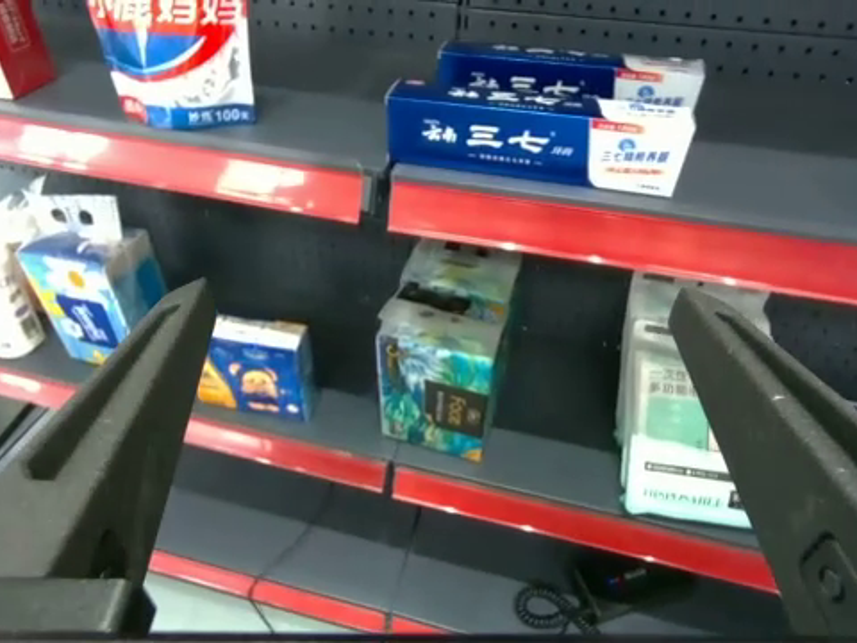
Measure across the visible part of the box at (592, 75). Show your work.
True size: about 22.8 cm
Endpoints: (439, 63), (702, 84)
Size in pixels = sqrt((702 - 439)^2 + (84 - 63)^2) = 264 px
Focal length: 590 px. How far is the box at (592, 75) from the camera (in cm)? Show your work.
Depth = focal length * true size / size in pixels = 590 * 22.8 / 264 = 51.0 cm
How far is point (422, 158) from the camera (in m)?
0.48
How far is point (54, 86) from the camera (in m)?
0.58
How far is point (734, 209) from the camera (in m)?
0.43
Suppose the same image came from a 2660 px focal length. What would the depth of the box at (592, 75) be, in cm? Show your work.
Depth = focal length * true size / size in pixels = 2660 * 22.8 / 264 = 229.7 cm
